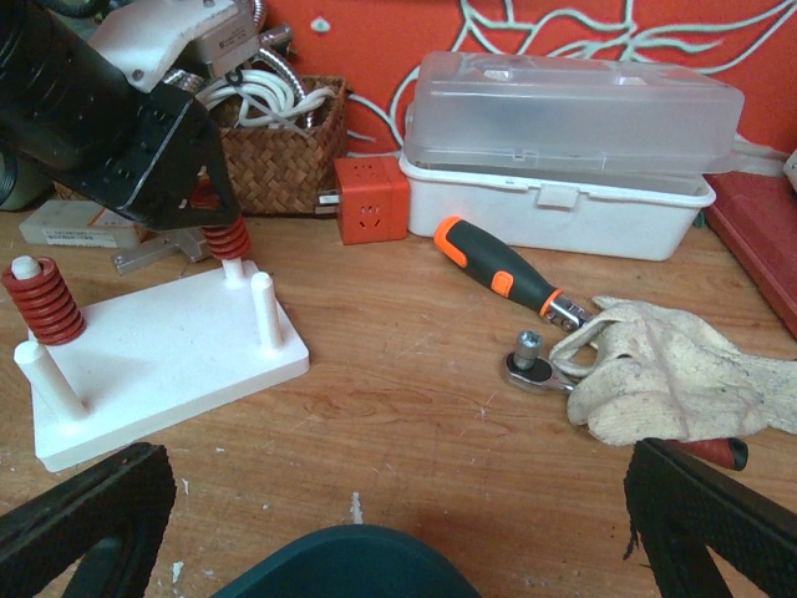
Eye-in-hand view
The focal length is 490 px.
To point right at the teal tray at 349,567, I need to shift 20 millimeters left and 110 millimeters down.
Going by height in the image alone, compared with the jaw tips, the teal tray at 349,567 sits lower.
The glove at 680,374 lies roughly 302 millimeters from the fingertips.
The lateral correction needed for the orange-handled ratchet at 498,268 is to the right.
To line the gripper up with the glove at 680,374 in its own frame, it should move 190 millimeters right and 122 millimeters down.
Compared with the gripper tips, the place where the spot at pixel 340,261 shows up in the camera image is higher.
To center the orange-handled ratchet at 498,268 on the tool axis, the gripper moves 76 millimeters right and 80 millimeters down.
